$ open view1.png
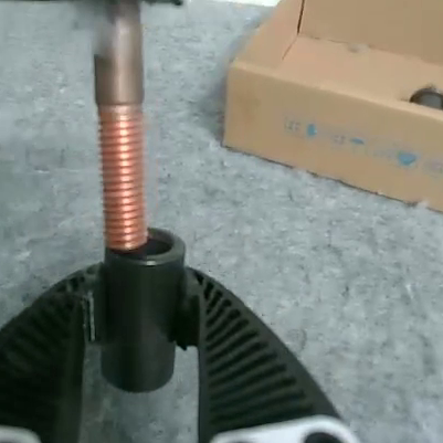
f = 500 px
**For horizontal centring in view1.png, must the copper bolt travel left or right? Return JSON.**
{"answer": "right"}

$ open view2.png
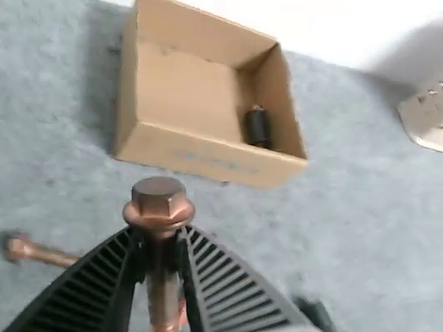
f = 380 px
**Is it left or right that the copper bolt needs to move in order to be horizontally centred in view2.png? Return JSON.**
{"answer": "right"}

